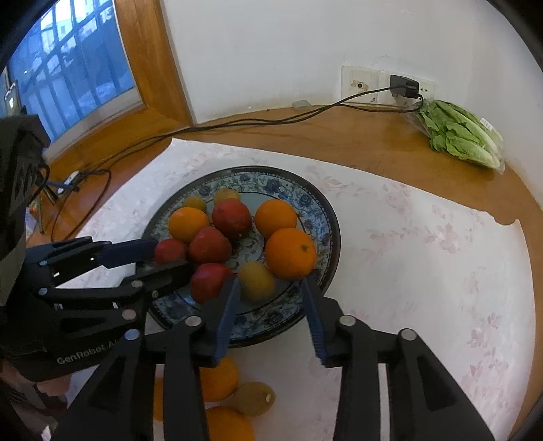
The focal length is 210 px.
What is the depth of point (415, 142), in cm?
27.5
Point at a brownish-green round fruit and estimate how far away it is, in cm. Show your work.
Position in the image: (257, 282)
Edge pixels: (252, 261), (260, 301)
Size in the image = √((260 - 252)² + (301 - 261)²) = 41 px
Physical size ≈ 2.7 cm
Distance from the camera = focal length · physical size / size in the image = 210 · 2.7 / 41 = 13.8 cm
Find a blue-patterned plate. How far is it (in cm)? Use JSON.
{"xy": [259, 322], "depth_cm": 12.7}
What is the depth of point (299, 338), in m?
0.127
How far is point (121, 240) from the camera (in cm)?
20.1
